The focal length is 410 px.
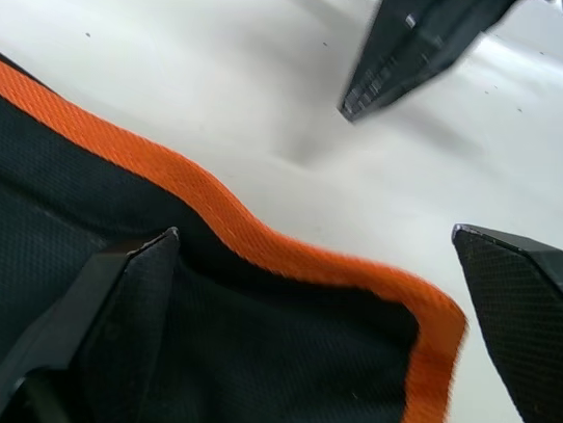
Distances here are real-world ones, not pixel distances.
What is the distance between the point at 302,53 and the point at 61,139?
0.375ft

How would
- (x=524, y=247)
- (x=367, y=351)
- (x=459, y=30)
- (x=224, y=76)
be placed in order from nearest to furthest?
(x=524, y=247), (x=367, y=351), (x=459, y=30), (x=224, y=76)

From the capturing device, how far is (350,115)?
5.05 inches

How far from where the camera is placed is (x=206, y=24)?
0.521 feet

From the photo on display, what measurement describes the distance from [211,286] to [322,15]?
15.1 centimetres

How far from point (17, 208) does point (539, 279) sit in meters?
0.099

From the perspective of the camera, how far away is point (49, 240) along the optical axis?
83 mm

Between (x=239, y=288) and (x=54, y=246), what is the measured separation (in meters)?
0.039

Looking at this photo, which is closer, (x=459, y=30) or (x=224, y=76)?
(x=459, y=30)

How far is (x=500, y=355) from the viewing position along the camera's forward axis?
0.248 ft

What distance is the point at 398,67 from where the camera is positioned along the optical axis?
11.7cm

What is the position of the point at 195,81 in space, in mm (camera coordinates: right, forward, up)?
(-31, 145, 47)

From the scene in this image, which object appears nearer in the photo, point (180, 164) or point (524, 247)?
point (524, 247)

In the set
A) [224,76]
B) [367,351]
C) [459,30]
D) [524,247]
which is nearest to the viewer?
[524,247]

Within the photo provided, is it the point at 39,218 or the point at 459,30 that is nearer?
the point at 39,218

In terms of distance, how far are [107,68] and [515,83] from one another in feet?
0.679

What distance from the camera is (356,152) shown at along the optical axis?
6.30 inches

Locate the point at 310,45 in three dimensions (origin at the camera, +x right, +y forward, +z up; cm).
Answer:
(1.3, 17.9, 7.4)

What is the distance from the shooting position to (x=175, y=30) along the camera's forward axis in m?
0.152

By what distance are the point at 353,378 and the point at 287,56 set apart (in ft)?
0.427

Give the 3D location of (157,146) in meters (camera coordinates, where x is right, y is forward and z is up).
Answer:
(-0.030, 0.099, 0.016)

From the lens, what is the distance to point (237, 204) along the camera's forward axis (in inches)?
3.89

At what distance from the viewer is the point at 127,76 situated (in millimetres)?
136
